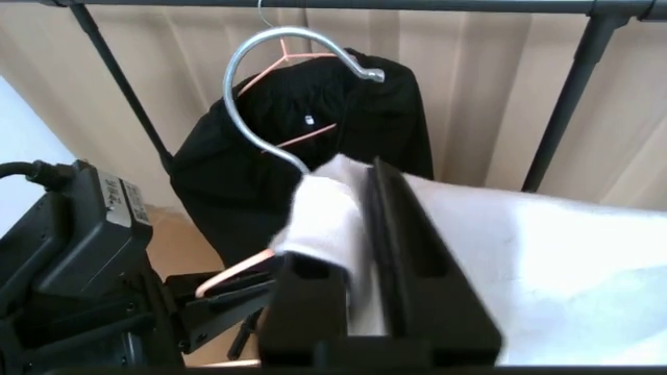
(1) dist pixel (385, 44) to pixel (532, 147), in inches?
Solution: Best guess: 14.1in.
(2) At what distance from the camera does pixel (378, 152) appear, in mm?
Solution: About 609mm from the camera.
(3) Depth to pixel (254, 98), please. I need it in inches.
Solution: Looks like 19.9in.
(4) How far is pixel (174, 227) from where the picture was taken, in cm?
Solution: The camera is 157.7cm from pixel (174, 227).
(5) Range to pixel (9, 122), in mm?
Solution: I'd say 1136mm.
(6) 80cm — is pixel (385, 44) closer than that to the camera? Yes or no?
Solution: Yes
